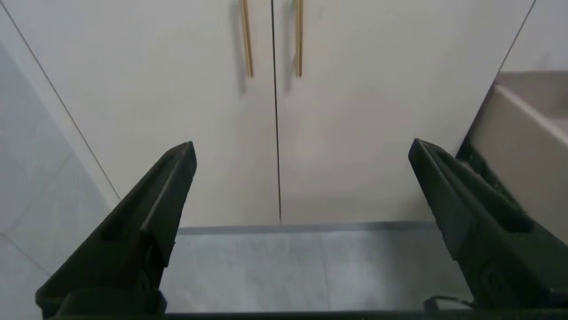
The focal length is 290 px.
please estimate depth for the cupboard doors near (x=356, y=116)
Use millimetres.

576 mm

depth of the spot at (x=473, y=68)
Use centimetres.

51.0 cm

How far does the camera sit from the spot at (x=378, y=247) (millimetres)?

875 mm

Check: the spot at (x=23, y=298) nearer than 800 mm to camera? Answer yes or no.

Yes

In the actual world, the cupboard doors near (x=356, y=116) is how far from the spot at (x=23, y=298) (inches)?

27.5 in

